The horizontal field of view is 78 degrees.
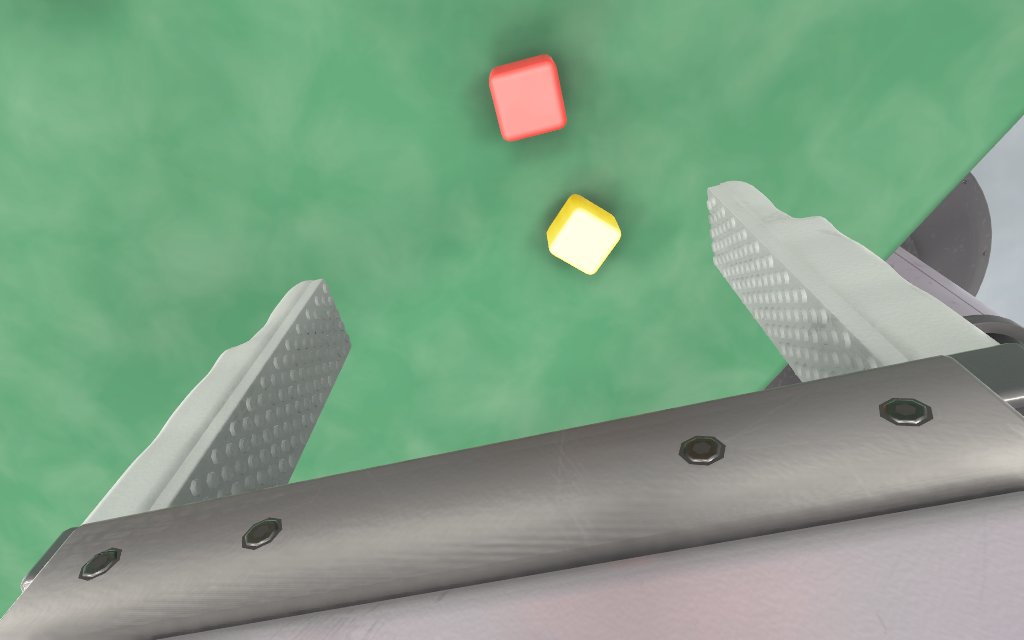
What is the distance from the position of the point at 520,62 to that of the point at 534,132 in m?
0.03

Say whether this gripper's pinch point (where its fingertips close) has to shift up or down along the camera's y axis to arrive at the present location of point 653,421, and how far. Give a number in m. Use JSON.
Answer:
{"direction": "down", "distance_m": 0.026}

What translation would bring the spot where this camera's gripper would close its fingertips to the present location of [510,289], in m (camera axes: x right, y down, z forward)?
(-0.003, -0.003, 0.168)

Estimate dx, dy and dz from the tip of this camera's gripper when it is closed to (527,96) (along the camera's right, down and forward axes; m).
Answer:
(0.005, -0.083, 0.091)

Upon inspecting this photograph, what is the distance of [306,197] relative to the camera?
12.88 inches

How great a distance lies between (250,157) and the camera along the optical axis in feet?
1.04

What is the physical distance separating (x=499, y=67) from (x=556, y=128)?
39 mm

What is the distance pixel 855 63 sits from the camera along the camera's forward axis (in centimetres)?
29.9

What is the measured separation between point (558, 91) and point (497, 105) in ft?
0.09

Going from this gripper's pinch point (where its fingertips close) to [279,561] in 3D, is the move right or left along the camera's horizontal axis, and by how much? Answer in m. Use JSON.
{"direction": "left", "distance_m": 0.027}

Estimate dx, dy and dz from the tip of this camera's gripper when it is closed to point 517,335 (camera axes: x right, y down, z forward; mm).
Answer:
(1, 23, 182)

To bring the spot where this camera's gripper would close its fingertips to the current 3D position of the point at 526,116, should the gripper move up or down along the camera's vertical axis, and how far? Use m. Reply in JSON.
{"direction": "up", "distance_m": 0.076}

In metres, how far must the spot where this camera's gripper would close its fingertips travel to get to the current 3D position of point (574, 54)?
0.16

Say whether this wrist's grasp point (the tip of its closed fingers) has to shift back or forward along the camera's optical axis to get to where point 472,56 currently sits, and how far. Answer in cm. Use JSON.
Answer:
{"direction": "forward", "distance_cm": 11.1}

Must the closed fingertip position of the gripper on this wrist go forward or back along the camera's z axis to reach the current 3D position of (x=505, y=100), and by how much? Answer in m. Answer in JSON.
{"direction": "forward", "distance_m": 0.092}

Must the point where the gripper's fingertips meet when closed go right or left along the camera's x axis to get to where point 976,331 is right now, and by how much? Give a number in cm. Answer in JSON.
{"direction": "right", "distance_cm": 6.4}

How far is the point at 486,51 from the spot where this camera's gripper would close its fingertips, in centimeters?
15.7

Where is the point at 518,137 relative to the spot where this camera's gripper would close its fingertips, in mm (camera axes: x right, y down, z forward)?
(1, -68, 100)

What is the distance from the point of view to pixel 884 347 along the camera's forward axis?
0.306 ft

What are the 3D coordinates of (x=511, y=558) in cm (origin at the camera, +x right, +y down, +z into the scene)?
(0.0, 2.3, 6.1)
